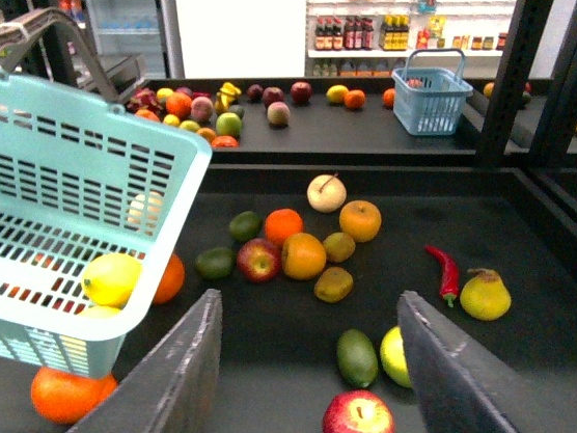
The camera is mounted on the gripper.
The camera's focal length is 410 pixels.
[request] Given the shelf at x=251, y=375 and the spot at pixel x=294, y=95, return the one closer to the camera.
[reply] The shelf at x=251, y=375
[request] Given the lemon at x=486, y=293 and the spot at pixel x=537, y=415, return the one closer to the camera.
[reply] The spot at pixel x=537, y=415
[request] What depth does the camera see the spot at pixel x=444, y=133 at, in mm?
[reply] Around 1503 millimetres
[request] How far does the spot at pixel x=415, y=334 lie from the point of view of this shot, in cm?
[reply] Around 9.1 centimetres
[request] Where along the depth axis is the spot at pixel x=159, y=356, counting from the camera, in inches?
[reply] Around 2.8 inches
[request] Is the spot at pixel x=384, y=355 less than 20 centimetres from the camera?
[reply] No
